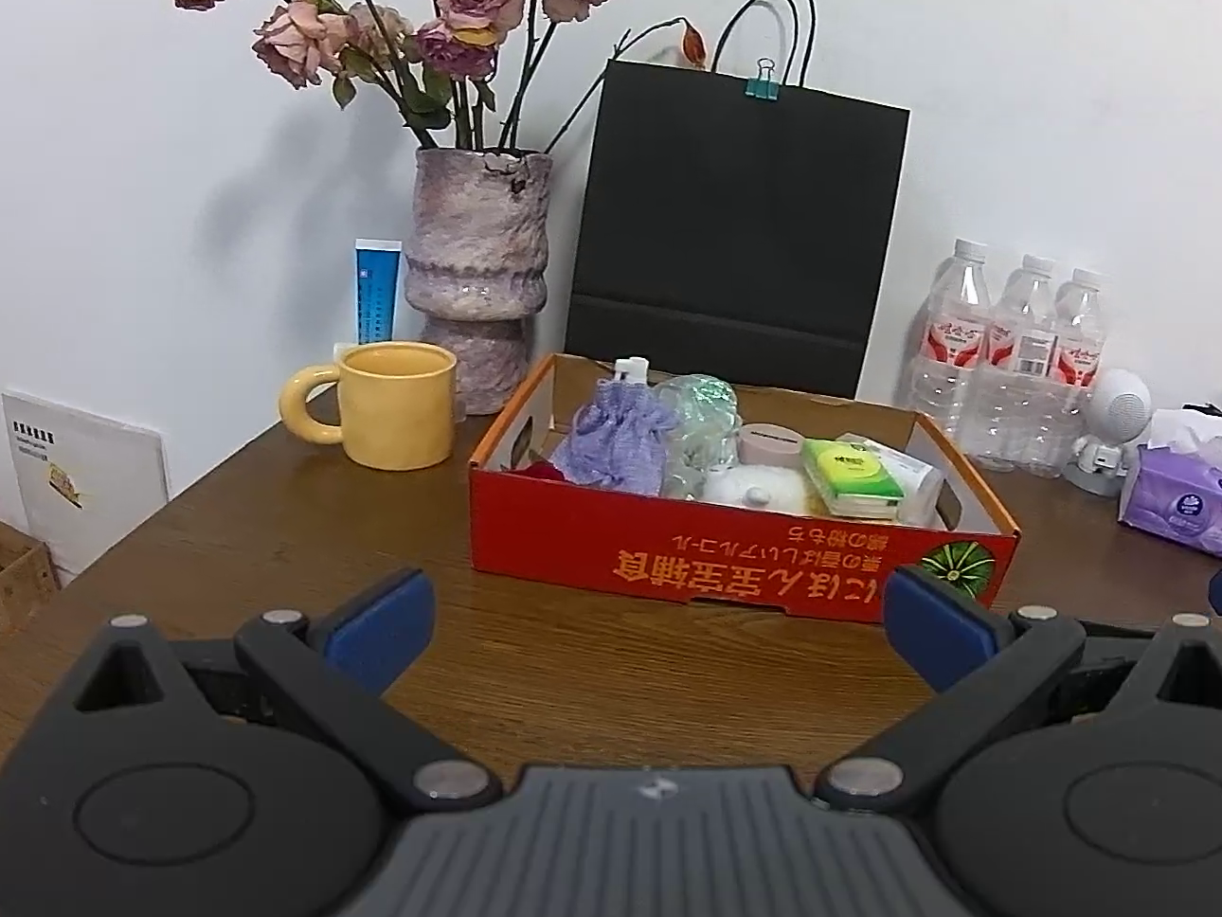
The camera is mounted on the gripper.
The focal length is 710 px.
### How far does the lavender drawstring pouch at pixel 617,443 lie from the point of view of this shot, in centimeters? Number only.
46.2

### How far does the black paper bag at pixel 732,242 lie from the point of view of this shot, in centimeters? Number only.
56.2

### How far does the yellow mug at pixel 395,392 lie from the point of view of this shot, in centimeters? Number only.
48.9

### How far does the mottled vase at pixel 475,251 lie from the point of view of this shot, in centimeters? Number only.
57.1

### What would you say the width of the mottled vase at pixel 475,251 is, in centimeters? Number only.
12.4

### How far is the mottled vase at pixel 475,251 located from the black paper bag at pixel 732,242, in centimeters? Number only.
21.4

